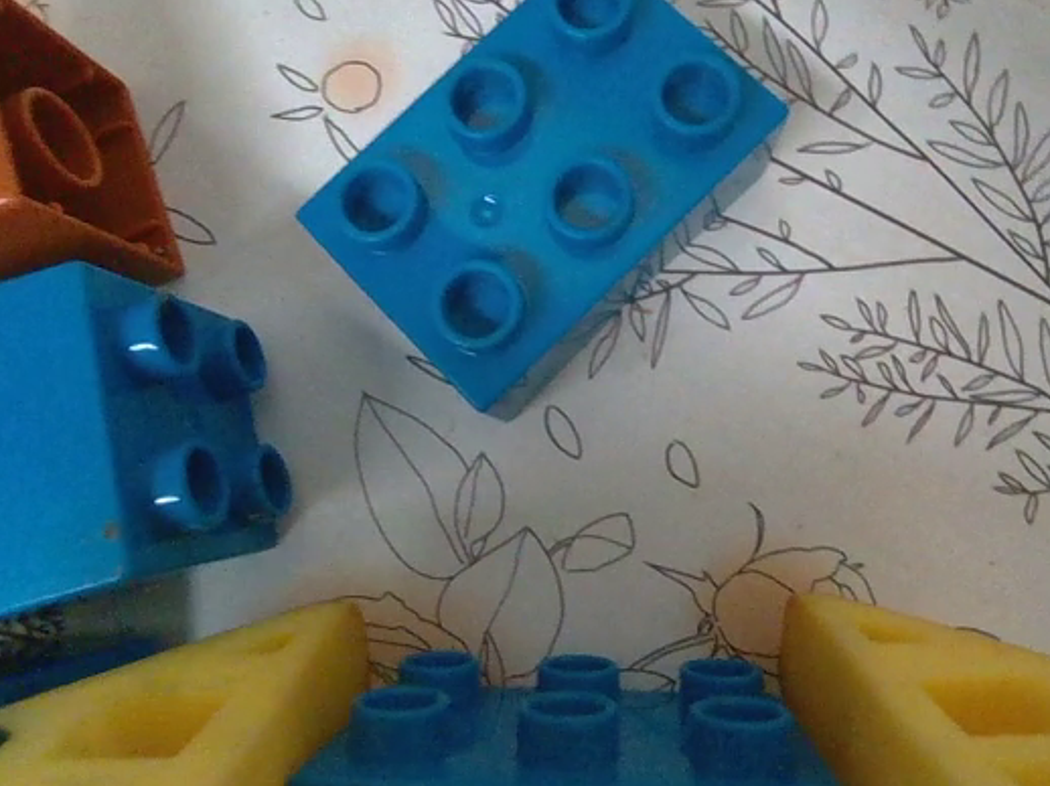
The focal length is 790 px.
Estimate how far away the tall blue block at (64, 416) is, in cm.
7.8
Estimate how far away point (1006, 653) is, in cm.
7.4
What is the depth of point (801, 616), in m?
0.085
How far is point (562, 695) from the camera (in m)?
0.077
